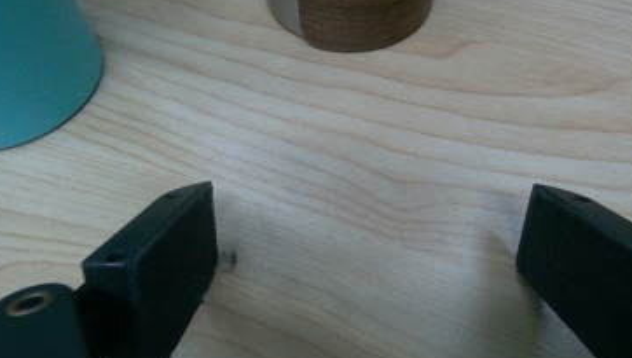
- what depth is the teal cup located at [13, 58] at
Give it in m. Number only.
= 0.108
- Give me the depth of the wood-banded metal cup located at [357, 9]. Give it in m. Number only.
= 0.123
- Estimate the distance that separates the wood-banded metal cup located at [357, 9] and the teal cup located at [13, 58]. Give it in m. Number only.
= 0.100
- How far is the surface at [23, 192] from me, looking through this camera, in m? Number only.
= 0.116
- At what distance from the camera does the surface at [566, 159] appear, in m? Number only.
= 0.115
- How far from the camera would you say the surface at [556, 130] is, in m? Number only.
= 0.121
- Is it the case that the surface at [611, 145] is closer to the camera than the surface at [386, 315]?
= no
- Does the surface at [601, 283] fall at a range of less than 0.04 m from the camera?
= no
